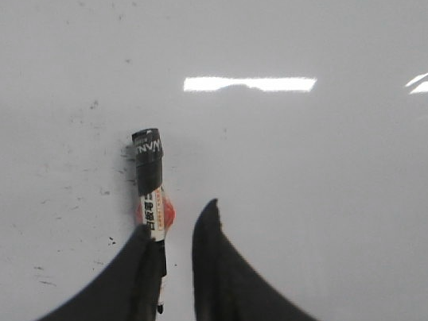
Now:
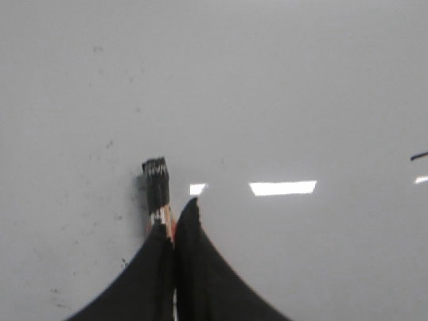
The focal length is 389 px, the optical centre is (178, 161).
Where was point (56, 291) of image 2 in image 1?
[39, 267]
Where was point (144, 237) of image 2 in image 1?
[134, 215]
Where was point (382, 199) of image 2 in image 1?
[403, 178]
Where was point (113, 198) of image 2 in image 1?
[99, 170]
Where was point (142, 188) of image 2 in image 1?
[131, 160]
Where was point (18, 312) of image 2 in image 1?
[0, 287]
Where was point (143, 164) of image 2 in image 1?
[133, 135]
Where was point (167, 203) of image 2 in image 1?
[160, 184]
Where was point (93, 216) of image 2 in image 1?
[76, 190]
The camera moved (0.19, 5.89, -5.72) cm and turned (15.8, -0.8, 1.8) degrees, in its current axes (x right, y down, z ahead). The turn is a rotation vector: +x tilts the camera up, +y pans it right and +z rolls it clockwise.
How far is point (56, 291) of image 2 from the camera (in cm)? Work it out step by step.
Same point in image 1: (39, 267)
Lens distortion: small
With the camera's turn undone = (39, 267) rotated by (-15.8, 0.8, -1.8) degrees = (33, 399)
Parallax in y = 399 − 291 = 108 px
Pixels from centre = 399 − 161 = 238 px
Depth = (focal length × move down − pixels from centre × move ahead) / parallax = (389 × 5.89 − 238 × (-5.72)) / 108 = (2291.21 − (-1361.36)) / 108 = 3652.57 / 108 = 33.8 cm
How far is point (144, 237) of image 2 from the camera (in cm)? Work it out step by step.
Same point in image 1: (134, 215)
Lens distortion: small
With the camera's turn undone = (134, 215) rotated by (-15.8, 0.8, -1.8) degrees = (140, 333)
Parallax in y = 333 − 237 = 96 px
Pixels from centre = 333 − 161 = 172 px
Depth = (focal length × move down − pixels from centre × move ahead) / parallax = (389 × 5.89 − 172 × (-5.72)) / 96 = (2291.21 − (-983.84)) / 96 = 3275.05 / 96 = 34.1 cm
